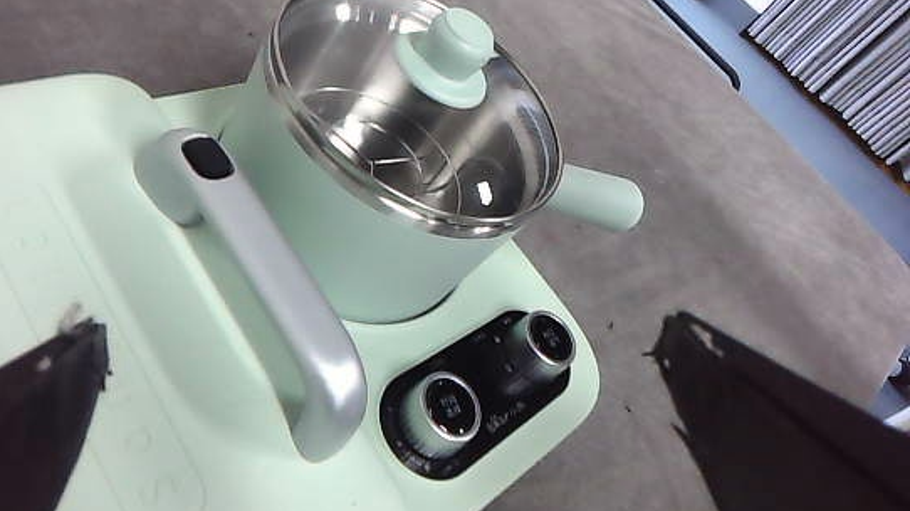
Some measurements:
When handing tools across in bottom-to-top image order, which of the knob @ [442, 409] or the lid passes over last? the lid
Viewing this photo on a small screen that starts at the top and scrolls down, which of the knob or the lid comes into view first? the lid
